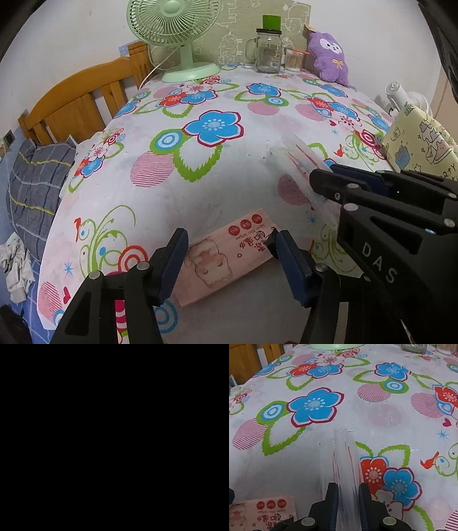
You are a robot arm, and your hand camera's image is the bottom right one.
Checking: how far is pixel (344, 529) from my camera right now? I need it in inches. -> 4.4
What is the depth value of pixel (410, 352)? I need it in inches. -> 15.8
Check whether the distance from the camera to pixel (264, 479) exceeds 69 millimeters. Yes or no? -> yes
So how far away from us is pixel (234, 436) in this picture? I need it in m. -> 0.215
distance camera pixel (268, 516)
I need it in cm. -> 12.9
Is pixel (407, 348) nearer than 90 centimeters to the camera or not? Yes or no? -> yes
